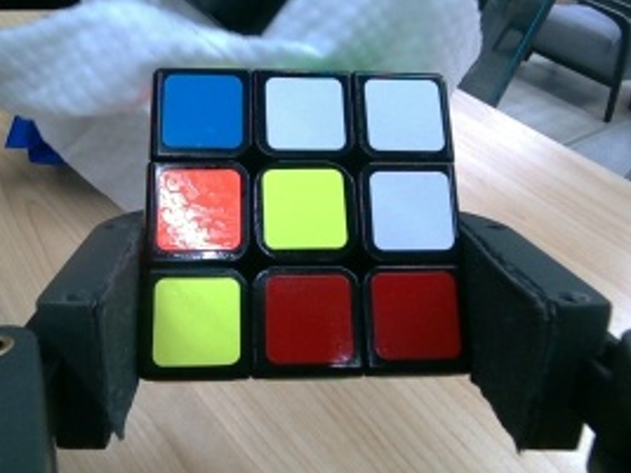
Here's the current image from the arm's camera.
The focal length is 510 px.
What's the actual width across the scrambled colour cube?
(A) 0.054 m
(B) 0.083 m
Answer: A
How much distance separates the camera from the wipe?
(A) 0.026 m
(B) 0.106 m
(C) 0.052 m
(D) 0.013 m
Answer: B
